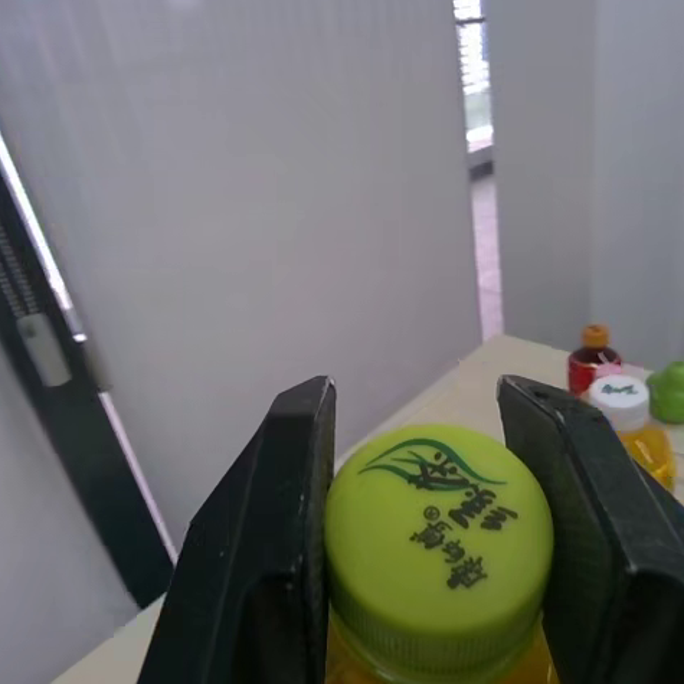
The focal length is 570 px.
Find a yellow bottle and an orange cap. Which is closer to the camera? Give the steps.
Yellow bottle: at (439, 524), depth ~ 7.1 cm
Orange cap: at (595, 334), depth ~ 63.8 cm
Comparison: 7.1 < 63.8
Closer to the camera: yellow bottle
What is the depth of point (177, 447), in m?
0.74
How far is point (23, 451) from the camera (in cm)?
59.9
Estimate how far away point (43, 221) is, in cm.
56.5
